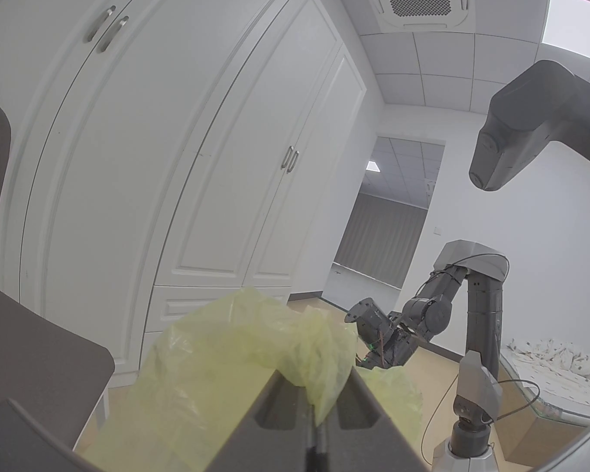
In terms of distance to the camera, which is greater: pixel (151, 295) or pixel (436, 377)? Pixel (436, 377)
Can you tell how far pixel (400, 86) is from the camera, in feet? ~7.6 feet
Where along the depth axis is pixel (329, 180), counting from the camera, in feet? ~4.1 feet
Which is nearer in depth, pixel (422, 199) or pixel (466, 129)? Pixel (466, 129)
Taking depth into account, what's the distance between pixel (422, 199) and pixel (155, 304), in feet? ~19.4 feet
